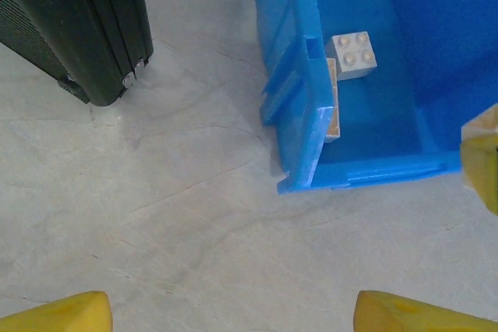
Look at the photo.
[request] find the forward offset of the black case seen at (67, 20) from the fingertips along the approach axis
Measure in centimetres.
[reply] 10.2 centimetres
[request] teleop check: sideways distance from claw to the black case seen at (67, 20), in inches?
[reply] 2.9 inches to the left
